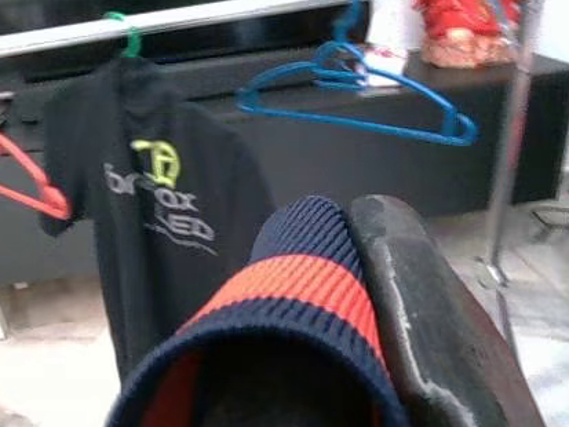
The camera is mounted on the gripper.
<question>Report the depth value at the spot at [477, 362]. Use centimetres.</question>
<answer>8.7</answer>
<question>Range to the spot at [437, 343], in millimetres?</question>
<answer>86</answer>
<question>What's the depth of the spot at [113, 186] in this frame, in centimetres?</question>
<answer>74.4</answer>
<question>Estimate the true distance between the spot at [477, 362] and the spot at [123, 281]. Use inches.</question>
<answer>30.1</answer>
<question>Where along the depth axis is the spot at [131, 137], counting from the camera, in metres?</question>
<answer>0.723</answer>
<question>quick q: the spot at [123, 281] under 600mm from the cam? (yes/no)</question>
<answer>no</answer>
